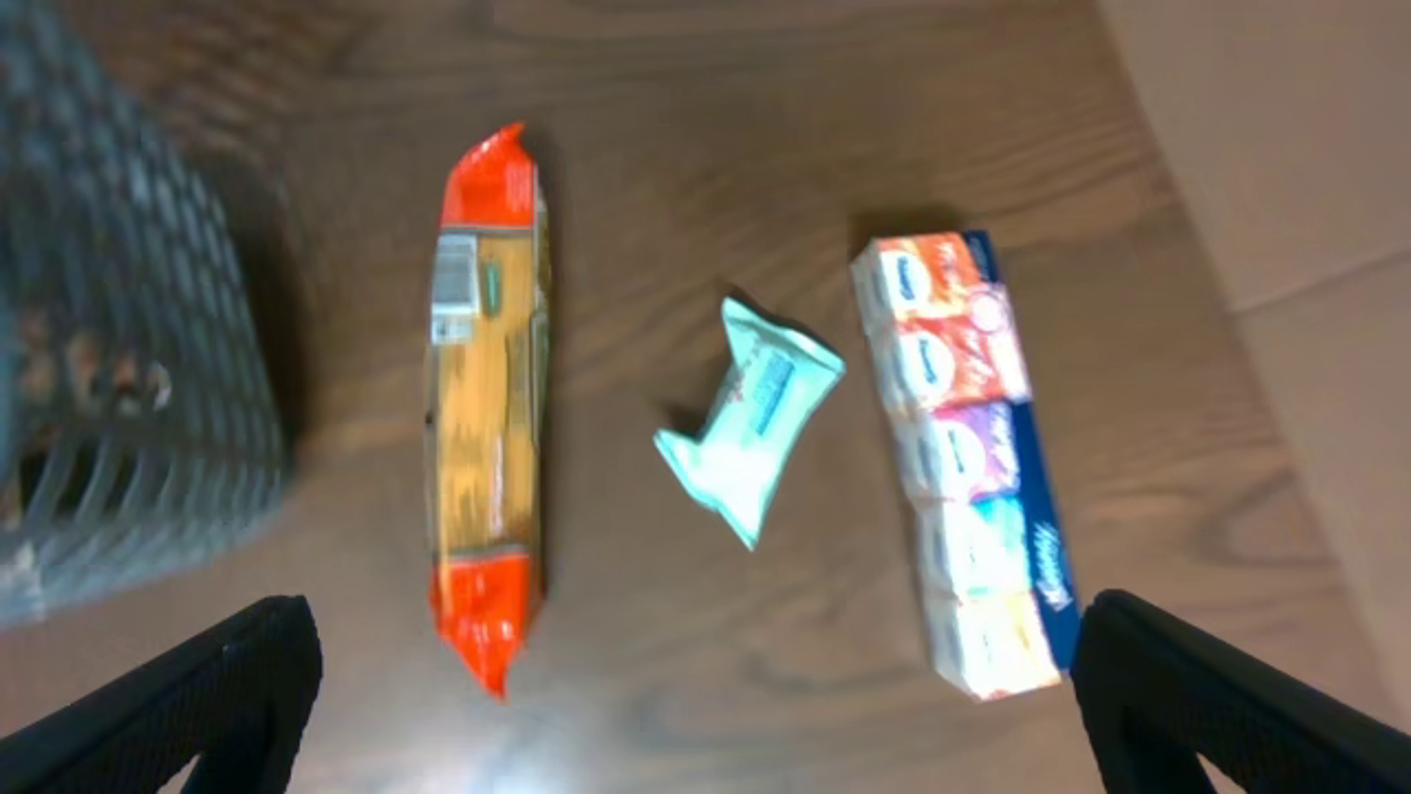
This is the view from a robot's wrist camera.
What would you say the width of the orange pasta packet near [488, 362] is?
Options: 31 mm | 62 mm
62 mm
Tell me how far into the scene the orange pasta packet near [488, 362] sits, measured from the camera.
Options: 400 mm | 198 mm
400 mm
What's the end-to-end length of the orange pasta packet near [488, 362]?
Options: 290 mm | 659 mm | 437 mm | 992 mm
290 mm
